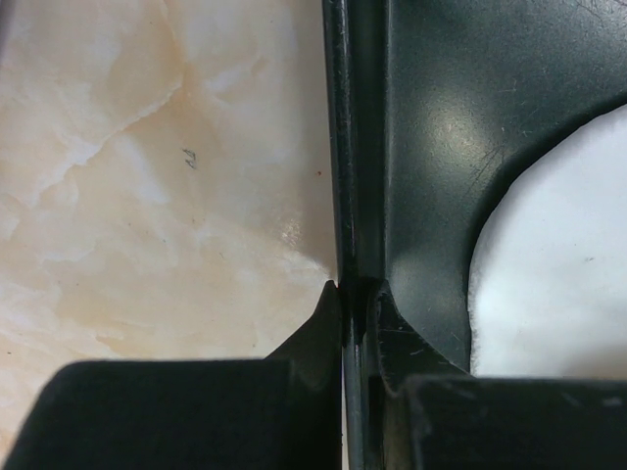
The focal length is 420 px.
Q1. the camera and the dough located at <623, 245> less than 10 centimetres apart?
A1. no

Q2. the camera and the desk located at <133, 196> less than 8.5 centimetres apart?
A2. no

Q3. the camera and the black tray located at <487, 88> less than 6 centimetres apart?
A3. no

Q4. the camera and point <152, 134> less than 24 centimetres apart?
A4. yes

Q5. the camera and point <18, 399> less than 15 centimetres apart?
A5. no

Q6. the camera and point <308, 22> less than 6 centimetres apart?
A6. no

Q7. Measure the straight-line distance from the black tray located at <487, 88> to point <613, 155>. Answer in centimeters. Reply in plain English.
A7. That's roughly 4.2 centimetres.

